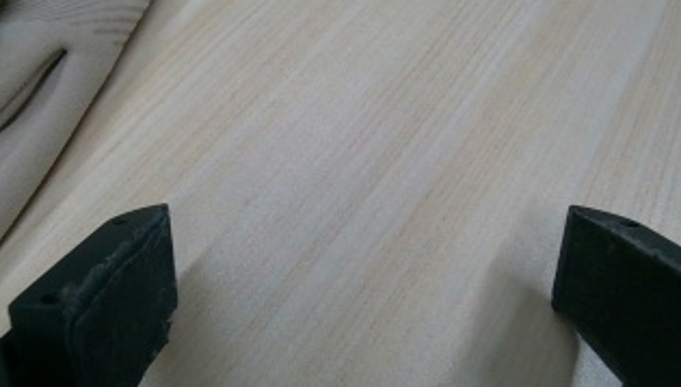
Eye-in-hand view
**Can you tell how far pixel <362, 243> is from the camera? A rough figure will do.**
11cm

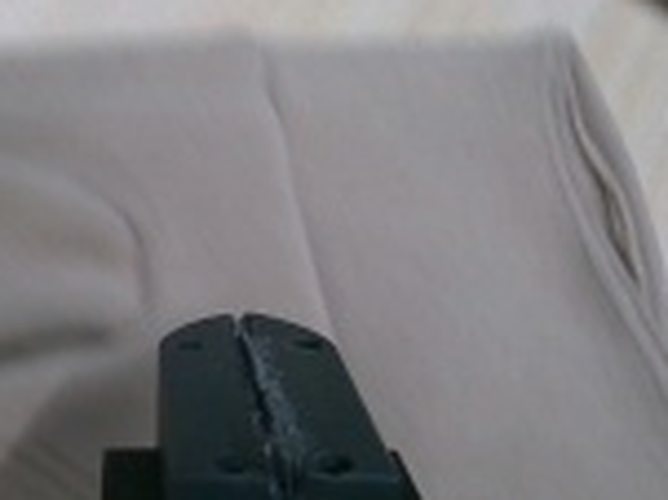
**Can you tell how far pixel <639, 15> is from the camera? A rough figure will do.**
19cm

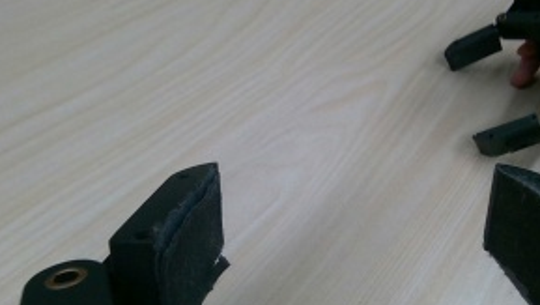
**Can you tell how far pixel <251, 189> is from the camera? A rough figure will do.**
24cm

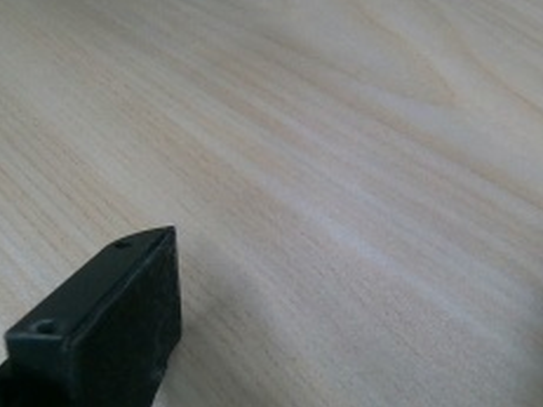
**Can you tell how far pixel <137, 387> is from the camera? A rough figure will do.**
8cm

